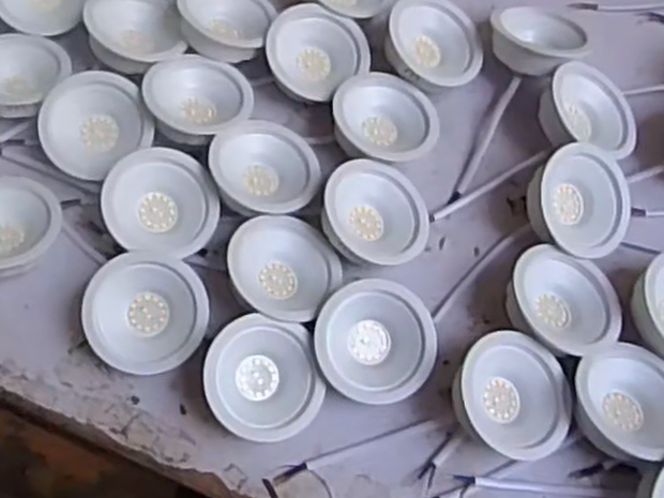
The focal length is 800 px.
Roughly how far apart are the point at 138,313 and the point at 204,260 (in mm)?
55

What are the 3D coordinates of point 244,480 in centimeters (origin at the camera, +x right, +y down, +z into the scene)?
(-5.2, 13.7, 47.0)

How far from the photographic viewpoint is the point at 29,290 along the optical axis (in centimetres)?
50.4

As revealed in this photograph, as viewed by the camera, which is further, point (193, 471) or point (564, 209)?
point (564, 209)

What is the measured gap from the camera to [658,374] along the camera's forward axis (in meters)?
0.486

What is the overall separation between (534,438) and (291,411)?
14.0 centimetres

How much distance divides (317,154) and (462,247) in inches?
4.55

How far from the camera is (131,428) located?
477 millimetres

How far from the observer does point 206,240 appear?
50.3 centimetres

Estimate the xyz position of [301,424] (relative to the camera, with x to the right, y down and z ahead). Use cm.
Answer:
(-1.8, 10.3, 46.7)

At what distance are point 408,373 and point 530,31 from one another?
26.4 cm

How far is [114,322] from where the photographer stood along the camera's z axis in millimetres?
478

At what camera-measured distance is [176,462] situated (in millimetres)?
472

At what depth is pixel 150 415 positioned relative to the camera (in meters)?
0.481

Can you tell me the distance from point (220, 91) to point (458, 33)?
6.88 inches

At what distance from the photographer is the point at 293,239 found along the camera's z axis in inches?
19.83

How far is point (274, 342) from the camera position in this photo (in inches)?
18.72

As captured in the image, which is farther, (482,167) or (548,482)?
(482,167)

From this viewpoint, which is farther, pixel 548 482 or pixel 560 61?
pixel 560 61

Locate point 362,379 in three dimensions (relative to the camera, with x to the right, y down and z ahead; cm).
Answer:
(1.8, 7.9, 48.4)

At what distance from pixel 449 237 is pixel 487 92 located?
11.6cm
